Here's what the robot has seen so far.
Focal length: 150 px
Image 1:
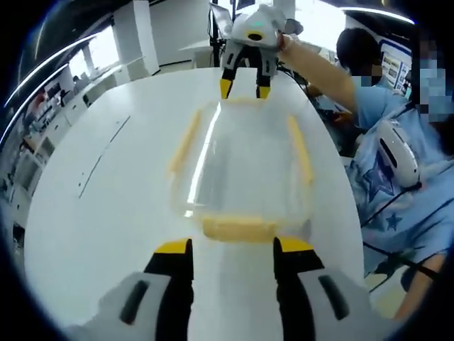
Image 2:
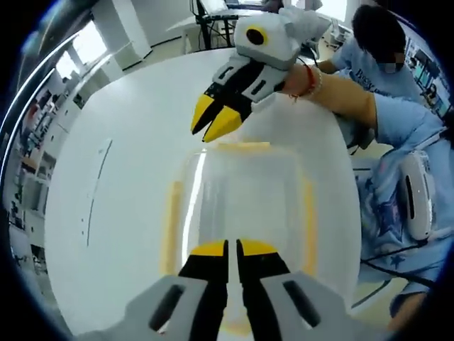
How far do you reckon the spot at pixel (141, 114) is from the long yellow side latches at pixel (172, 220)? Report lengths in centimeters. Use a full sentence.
In the real scene, the spot at pixel (141, 114) and the long yellow side latches at pixel (172, 220) are separated by 30.7 cm, point to point.
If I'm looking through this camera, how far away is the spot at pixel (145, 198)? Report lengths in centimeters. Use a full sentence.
By my estimate, the spot at pixel (145, 198) is 23.9 cm from the camera.
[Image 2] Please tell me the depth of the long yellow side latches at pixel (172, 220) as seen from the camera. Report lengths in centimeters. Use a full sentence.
Along the camera's viewing axis, the long yellow side latches at pixel (172, 220) are 21.8 cm out.
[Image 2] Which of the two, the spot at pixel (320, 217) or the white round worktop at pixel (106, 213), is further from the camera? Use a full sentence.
Comparing how far the spot at pixel (320, 217) and the white round worktop at pixel (106, 213) are from the camera, the farther is the white round worktop at pixel (106, 213).
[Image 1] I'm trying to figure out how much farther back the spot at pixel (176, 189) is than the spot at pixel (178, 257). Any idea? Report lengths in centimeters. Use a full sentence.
Depth-wise, the spot at pixel (176, 189) exceeds the spot at pixel (178, 257) by 15.5 cm.
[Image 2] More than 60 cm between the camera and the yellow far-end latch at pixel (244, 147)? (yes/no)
No.
